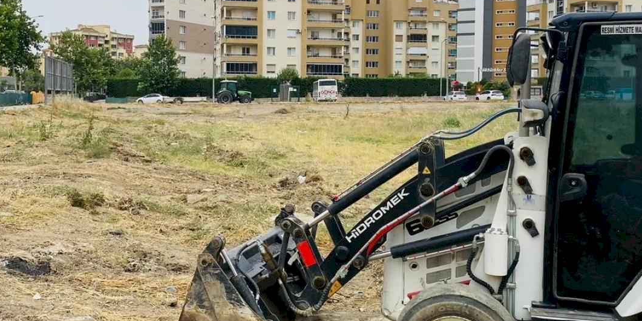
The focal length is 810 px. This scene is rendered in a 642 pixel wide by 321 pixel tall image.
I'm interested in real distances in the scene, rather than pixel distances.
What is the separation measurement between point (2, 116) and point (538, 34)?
26368mm

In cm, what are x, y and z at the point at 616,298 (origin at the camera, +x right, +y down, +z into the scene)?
(167, 78, 454)

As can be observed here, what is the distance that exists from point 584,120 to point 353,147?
19.6m

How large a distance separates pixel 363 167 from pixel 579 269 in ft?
46.2

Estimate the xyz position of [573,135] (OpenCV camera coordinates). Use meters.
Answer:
(1.41, -0.14, 4.48)

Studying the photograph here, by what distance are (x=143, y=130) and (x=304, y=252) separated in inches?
901

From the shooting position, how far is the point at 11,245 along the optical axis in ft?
28.7

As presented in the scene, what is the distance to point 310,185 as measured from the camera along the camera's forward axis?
14972 mm

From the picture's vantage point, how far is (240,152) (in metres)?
20.4

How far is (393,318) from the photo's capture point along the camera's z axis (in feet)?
17.1

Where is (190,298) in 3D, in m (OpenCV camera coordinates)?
(-0.84, 0.89, 5.22)

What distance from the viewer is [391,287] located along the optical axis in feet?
17.1

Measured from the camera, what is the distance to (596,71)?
4.43 metres

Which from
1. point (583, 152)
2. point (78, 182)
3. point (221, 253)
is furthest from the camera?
point (78, 182)

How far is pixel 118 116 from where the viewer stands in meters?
37.8

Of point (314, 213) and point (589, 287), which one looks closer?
point (589, 287)

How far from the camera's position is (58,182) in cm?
1307

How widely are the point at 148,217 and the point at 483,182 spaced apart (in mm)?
7180

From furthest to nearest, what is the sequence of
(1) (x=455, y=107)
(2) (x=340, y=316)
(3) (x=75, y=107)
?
1. (1) (x=455, y=107)
2. (3) (x=75, y=107)
3. (2) (x=340, y=316)

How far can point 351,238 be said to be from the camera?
17.2 ft

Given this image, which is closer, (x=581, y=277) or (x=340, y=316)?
(x=581, y=277)

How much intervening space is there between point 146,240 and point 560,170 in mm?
6372

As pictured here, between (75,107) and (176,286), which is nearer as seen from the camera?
(176,286)
